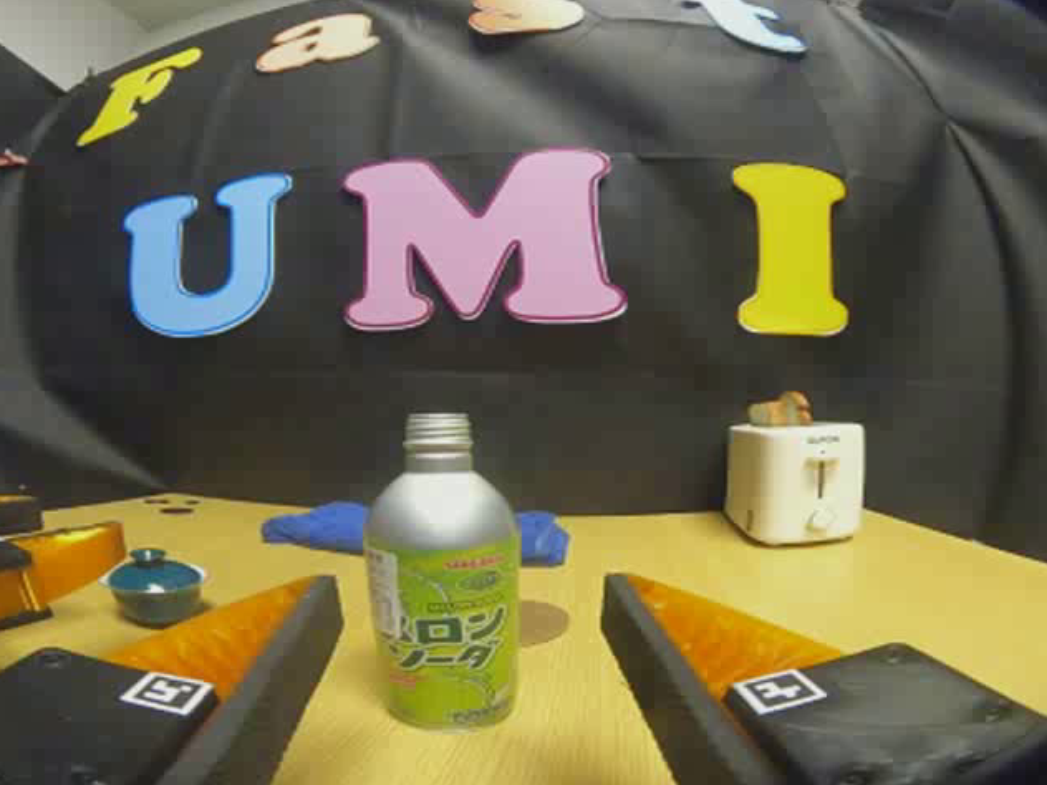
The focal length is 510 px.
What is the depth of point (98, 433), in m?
0.65
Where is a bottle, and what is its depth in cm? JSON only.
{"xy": [441, 572], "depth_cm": 18.2}
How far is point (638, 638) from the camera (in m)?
0.11
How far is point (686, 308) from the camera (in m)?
0.60
